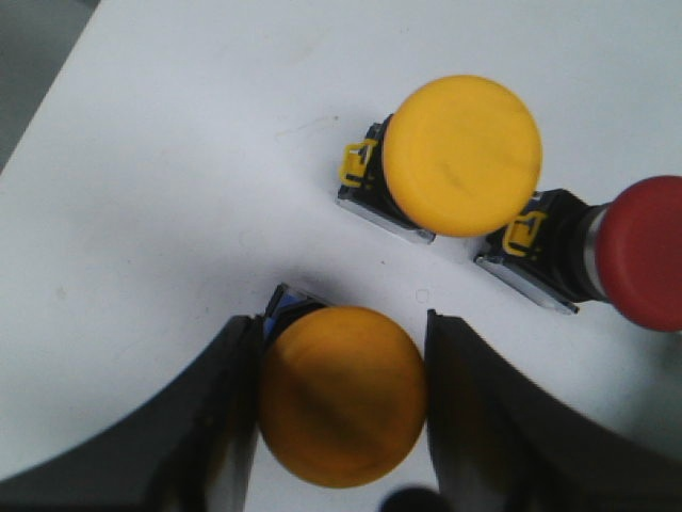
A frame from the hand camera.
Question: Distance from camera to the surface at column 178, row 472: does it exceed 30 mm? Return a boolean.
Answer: True

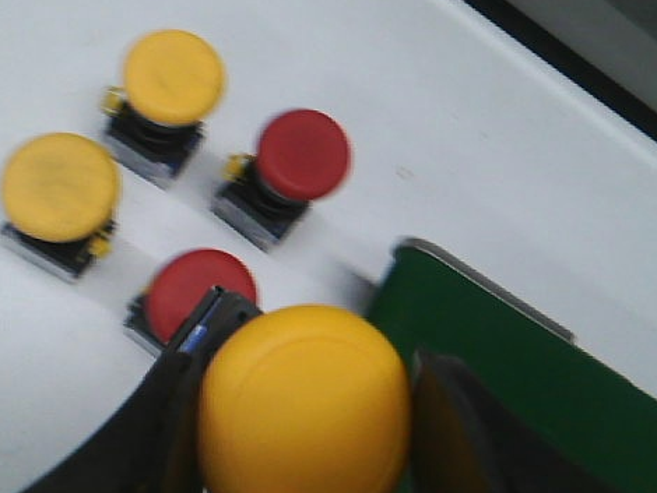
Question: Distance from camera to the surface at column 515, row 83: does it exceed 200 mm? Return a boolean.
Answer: True

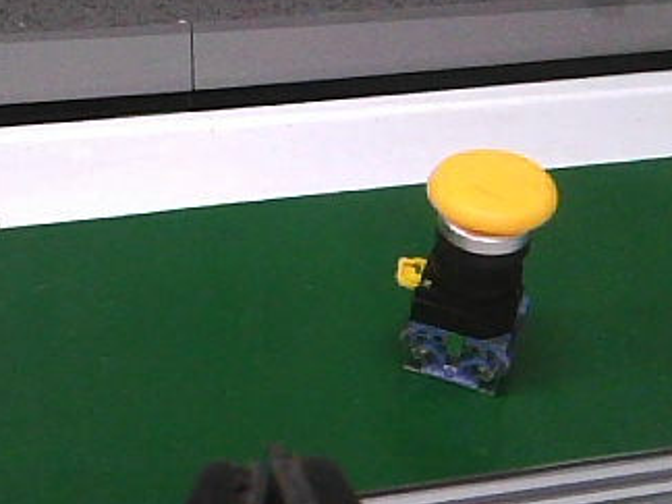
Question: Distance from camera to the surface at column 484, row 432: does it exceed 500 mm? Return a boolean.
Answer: False

